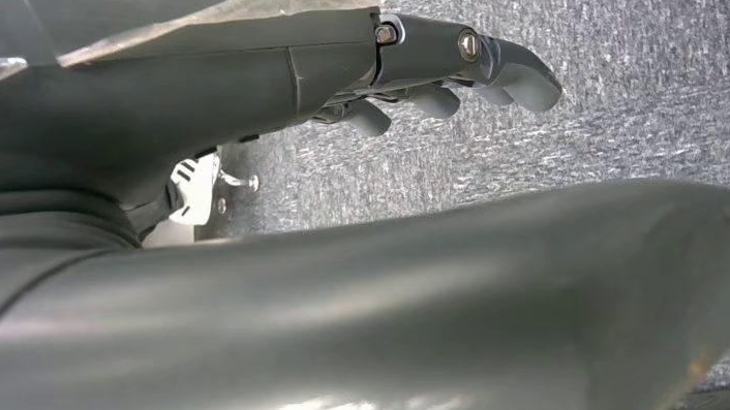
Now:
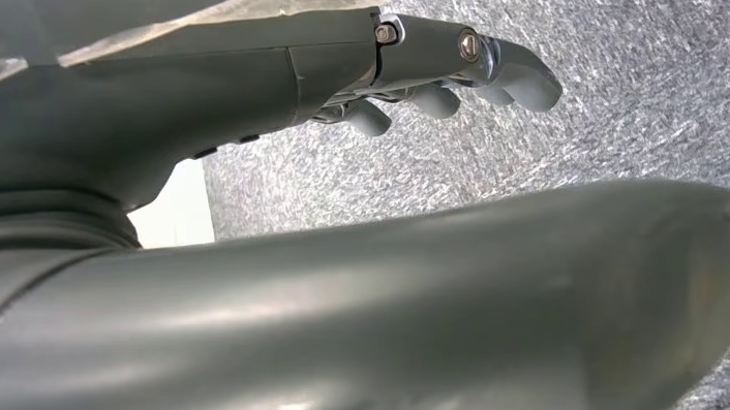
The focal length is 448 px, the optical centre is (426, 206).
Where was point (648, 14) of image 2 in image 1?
[703, 18]
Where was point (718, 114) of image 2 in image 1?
[722, 148]
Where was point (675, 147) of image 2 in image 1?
[671, 164]
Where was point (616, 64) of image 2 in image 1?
[650, 58]
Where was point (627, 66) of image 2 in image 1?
[659, 65]
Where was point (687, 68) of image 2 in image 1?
[714, 91]
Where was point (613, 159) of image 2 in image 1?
[610, 152]
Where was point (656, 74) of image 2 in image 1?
[683, 85]
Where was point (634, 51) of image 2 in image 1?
[673, 51]
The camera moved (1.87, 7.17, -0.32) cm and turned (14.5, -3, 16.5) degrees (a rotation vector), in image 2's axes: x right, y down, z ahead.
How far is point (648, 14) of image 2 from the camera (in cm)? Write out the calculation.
Same point in image 1: (703, 18)
Lens distortion: small
With the camera's turn undone = (703, 18) rotated by (-14.5, 3, -16.5) degrees = (663, 68)
Parallax in y = 68 − 14 = 54 px
Pixels from centre = 68 − 206 = -138 px
Depth = (focal length × move down − pixels from centre × move ahead) / parallax = (448 × 7.17 − (-138) × (-0.32)) / 54 = (3212.16 − 44.16) / 54 = 3168 / 54 = 58.7 cm
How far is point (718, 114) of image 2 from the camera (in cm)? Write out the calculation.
Same point in image 1: (722, 148)
Lens distortion: small
With the camera's turn undone = (722, 148) rotated by (-14.5, 3, -16.5) degrees = (736, 174)
Parallax in y = 174 − 114 = 60 px
Pixels from centre = 174 − 206 = -32 px
Depth = (focal length × move down − pixels from centre × move ahead) / parallax = (448 × 7.17 − (-32) × (-0.32)) / 60 = (3212.16 − 10.24) / 60 = 3201.92 / 60 = 53.4 cm
